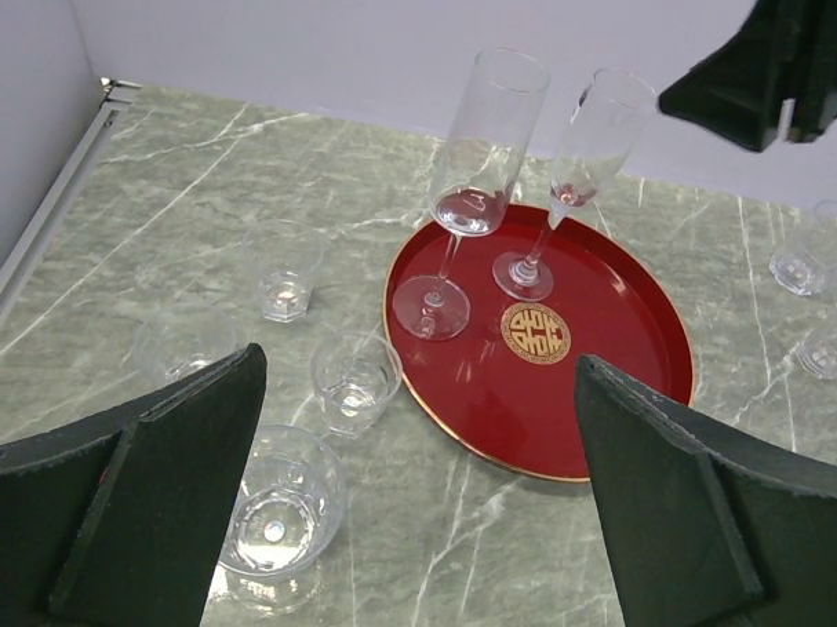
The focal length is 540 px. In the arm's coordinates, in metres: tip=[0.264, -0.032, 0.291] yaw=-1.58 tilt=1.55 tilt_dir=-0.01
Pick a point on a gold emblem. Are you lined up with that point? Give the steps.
Gold emblem: pixel (534, 330)
Going straight down, the gripper lands at: (333, 575)
Gap right in the image ≈ 0.162 m
Gap up in the image ≈ 0.223 m
Image right, in the arm's axes = (cos(yaw), sin(yaw)) = (cos(-1.58), sin(-1.58)) = (-0.009, -1.000)
Image up, in the arm's axes = (-sin(yaw), cos(yaw)) = (1.000, -0.009)
Move = gap right × image right + gap up × image up = 0.162 × (-0.009, -1.000) + 0.223 × (1.000, -0.009) = (0.222, -0.164) m
Target = tip + move = (0.264, -0.032) + (0.222, -0.164) = (0.486, -0.196) m
Length of the move = √(0.222² + (-0.164)²) = 0.276 m
Lined up (within 0.02 m)? 0.276 ≥ 0.02, so no
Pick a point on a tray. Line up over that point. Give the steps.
Tray: pixel (494, 385)
Going straight down, the gripper lands at: (333, 575)
Gap right in the image ≈ 0.119 m
Gap up in the image ≈ 0.158 m
Image right, in the arm's axes = (cos(yaw), sin(yaw)) = (cos(-1.58), sin(-1.58)) = (-0.009, -1.000)
Image up, in the arm's axes = (-sin(yaw), cos(yaw)) = (1.000, -0.009)
Move = gap right × image right + gap up × image up = 0.119 × (-0.009, -1.000) + 0.158 × (1.000, -0.009) = (0.157, -0.120) m
Target = tip + move = (0.264, -0.032) + (0.157, -0.120) = (0.421, -0.152) m
Length of the move = √(0.157² + (-0.120)²) = 0.198 m
Lined up already (within 0.02 m)? 0.198 ≥ 0.02, so no
